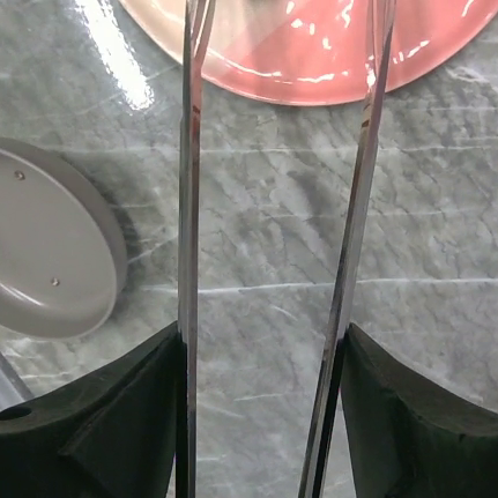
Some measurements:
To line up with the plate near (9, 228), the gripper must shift left.
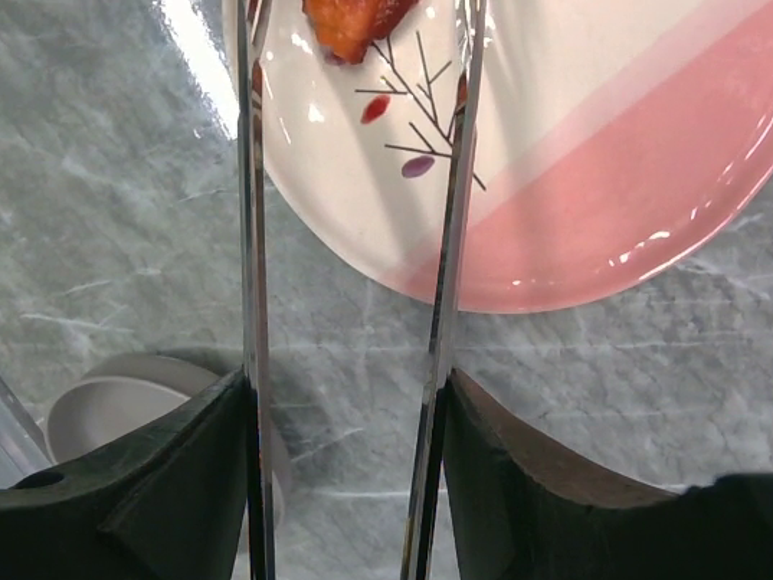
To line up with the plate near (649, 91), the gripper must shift right.
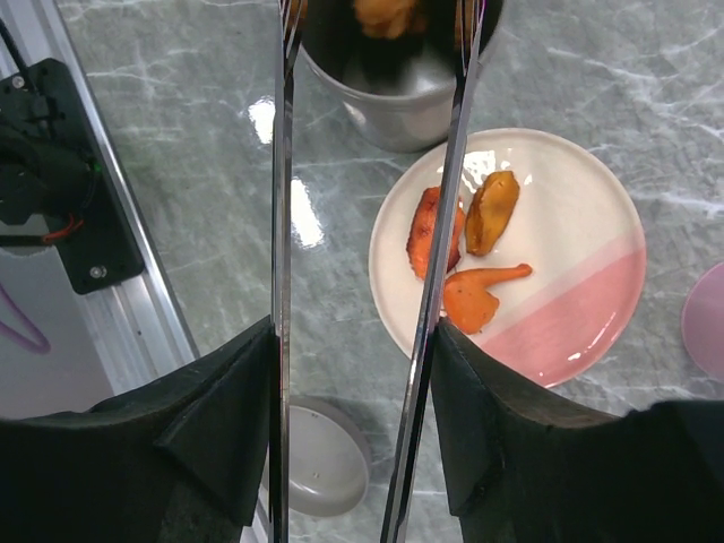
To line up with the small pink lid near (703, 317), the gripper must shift right.
